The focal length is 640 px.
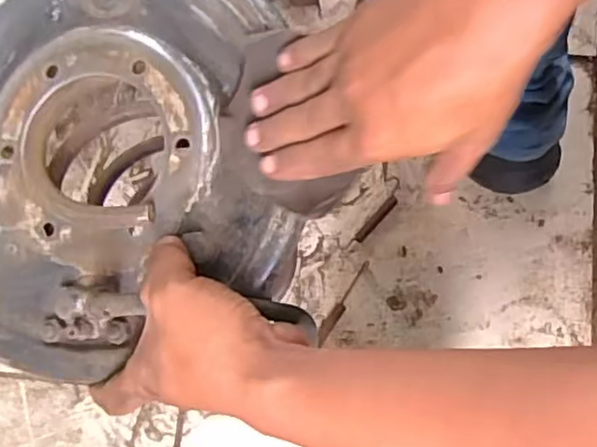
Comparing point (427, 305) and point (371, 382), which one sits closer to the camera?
point (371, 382)

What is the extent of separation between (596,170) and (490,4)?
47.4 cm

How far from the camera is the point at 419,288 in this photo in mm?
647

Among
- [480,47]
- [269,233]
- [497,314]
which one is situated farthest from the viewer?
[497,314]

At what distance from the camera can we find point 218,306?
1.034ft

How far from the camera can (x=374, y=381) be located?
27.2 centimetres

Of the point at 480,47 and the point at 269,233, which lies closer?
the point at 480,47

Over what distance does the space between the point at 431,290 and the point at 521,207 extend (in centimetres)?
13.0

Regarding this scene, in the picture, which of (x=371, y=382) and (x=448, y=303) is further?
(x=448, y=303)

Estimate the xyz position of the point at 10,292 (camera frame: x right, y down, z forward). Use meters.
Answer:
(-0.172, 0.042, 0.407)

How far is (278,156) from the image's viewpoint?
353 mm

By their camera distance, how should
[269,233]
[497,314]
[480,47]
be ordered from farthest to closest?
[497,314] > [269,233] > [480,47]

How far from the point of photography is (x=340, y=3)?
0.731 m

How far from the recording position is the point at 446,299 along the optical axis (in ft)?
2.103

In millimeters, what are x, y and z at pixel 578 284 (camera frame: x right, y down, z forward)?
(287, 63, 623)

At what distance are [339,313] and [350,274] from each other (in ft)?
0.139

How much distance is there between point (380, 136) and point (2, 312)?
0.263m

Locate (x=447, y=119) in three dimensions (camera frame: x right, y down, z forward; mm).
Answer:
(66, -46, 276)

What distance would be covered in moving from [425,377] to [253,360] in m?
0.081

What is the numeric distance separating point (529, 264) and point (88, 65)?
0.455 m

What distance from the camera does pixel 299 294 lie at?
65.9 centimetres

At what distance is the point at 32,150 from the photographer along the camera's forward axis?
40.4 cm

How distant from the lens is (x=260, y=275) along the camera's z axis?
1.197ft
